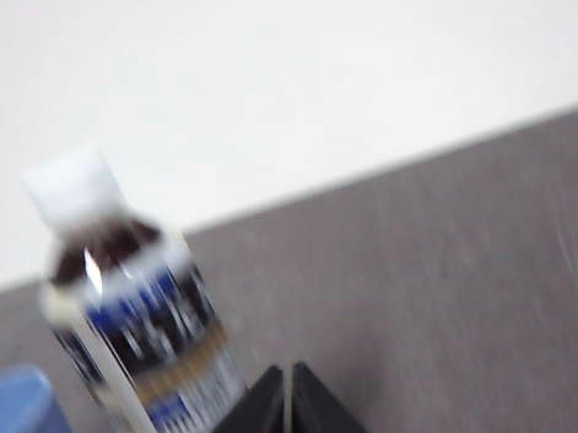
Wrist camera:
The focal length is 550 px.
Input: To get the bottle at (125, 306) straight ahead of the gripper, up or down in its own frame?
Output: down
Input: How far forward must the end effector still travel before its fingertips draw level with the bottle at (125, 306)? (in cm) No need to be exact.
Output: 8 centimeters
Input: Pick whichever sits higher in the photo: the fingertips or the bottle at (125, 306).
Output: the bottle at (125, 306)
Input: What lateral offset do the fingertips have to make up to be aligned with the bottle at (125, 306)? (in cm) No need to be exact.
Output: 6 centimeters to the left
